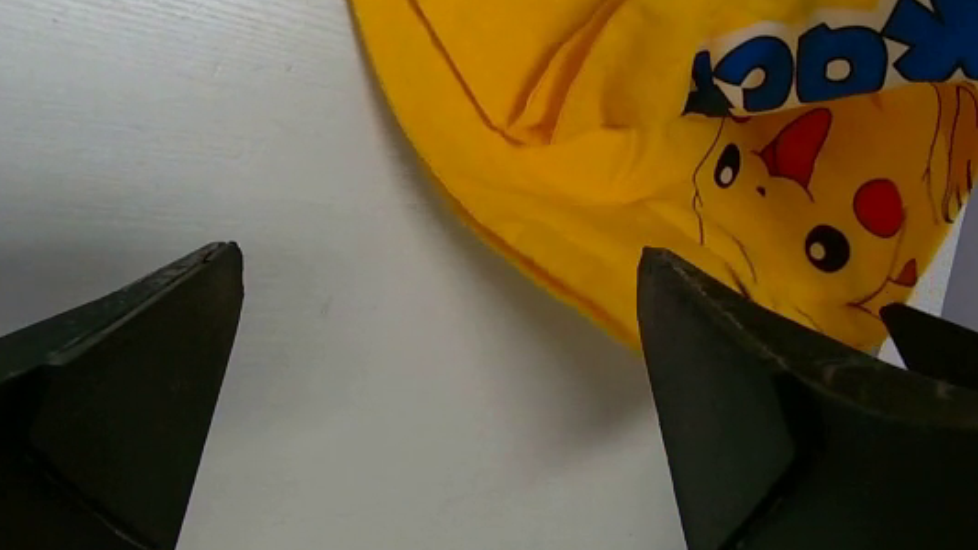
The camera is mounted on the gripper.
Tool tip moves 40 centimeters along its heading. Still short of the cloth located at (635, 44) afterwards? No
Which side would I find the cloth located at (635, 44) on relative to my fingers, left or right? Right
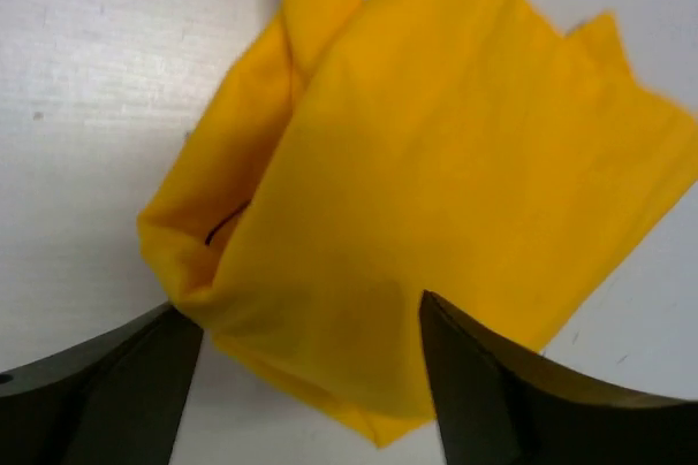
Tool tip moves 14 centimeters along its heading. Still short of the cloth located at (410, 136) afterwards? No
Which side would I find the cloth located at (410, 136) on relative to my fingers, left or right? Right
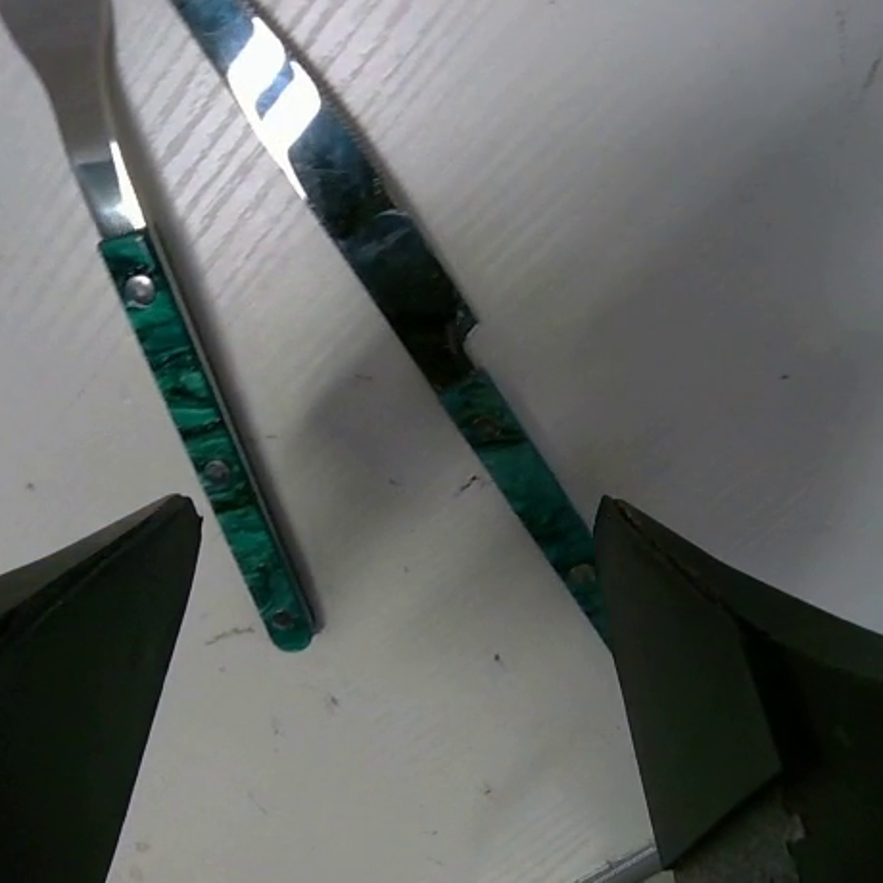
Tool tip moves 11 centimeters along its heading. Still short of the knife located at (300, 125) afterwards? No
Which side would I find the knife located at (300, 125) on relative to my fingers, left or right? Left
